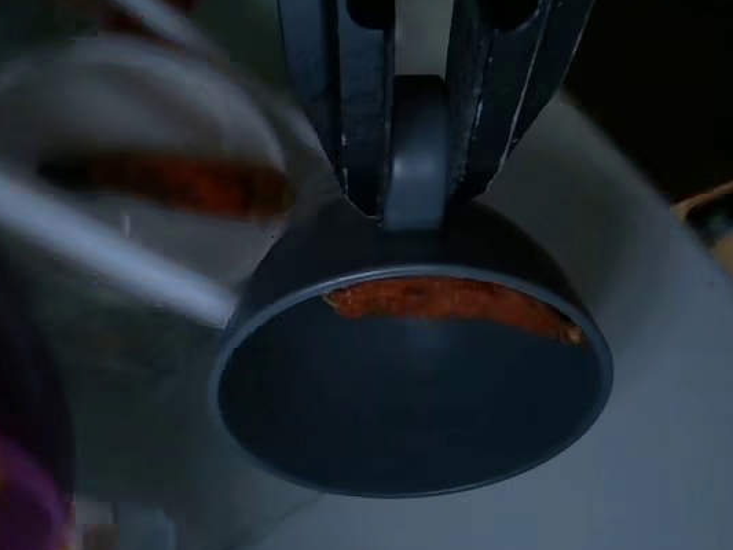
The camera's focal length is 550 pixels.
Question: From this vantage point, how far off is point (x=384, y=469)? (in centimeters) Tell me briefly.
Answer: Looking through the camera, point (x=384, y=469) is about 18.4 centimetres away.

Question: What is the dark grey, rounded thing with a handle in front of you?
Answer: It is a bowl-shaped cup.

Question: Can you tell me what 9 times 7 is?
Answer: It's 63.

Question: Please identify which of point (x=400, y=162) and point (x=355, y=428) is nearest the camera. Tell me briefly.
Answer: In the depth comparison of point (x=400, y=162) and point (x=355, y=428), the closer one is point (x=400, y=162).

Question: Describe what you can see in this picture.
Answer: A dark gripper holds a tilted grey cup-like bowl by its handle with a long orange item inside, above a pale surface, with another orange item in a blurry clear container to the left.

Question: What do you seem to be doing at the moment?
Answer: I seem to be holding and tilting a container, perhaps to tip out the orange item inside it.

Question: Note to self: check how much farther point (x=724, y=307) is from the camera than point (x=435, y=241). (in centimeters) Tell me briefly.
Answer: The camera's distance to point (x=724, y=307) is greater than its distance to point (x=435, y=241) by 11.8 centimetres.

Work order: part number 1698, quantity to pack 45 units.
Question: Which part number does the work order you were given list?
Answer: Part number 1698.

